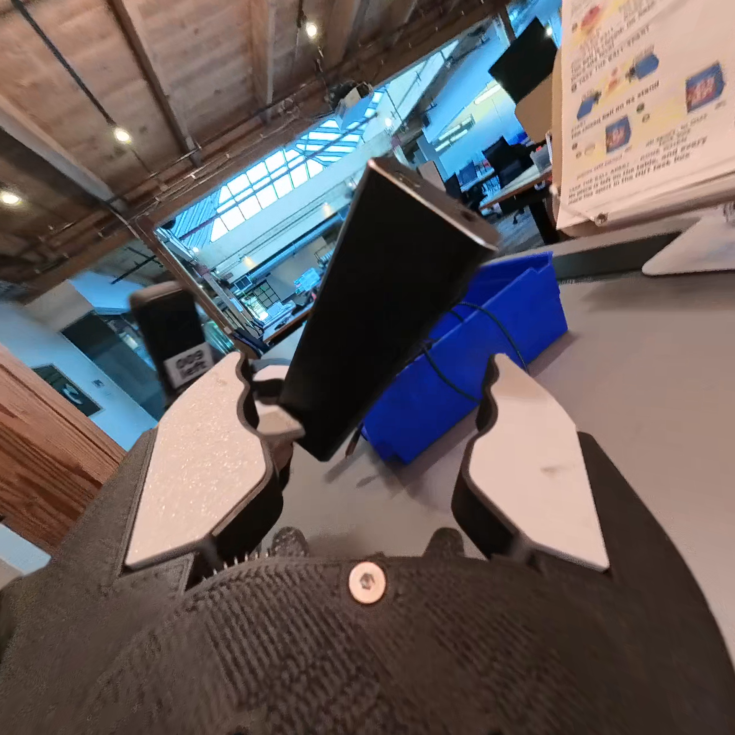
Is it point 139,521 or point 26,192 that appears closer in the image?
point 139,521

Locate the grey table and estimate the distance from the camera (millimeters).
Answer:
(636,378), 272 millimeters

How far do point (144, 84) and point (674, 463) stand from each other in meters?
4.882

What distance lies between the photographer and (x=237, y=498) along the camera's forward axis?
0.067 m

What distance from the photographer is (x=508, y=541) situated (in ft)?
0.207

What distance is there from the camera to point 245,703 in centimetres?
3.9

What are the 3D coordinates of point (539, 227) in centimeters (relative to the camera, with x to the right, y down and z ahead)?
(128.2, -104.0, 229.2)

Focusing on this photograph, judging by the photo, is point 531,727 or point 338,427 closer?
point 531,727

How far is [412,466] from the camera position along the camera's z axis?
34.8 cm

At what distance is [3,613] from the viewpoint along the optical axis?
10.26 inches

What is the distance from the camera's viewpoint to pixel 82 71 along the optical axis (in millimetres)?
2694

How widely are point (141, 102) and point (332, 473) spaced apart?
4831 mm

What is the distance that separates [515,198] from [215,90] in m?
4.123

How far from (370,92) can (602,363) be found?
19.042 feet

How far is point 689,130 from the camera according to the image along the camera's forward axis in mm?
262

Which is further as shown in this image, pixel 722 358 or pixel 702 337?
pixel 702 337

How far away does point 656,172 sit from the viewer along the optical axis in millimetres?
285

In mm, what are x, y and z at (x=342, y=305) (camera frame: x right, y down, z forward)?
(-11, -26, 130)

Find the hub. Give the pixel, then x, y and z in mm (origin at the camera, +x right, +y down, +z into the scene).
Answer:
(381, 318), at (6, -20, 122)
